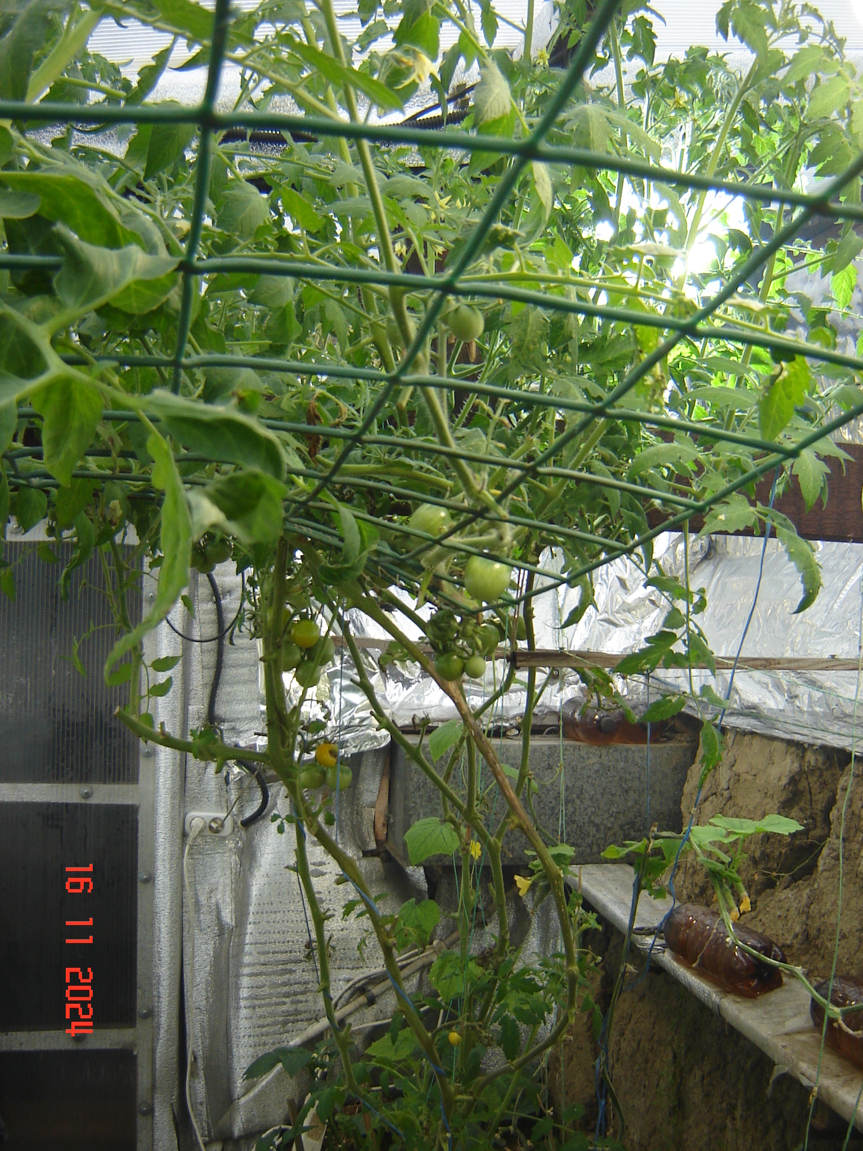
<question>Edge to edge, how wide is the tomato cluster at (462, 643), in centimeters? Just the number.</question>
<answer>7.5</answer>
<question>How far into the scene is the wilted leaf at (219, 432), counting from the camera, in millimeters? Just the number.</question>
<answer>663</answer>
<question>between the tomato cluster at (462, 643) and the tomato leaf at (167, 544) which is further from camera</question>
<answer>tomato cluster</answer>
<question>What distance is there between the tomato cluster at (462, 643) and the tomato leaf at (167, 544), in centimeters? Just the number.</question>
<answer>68.8</answer>
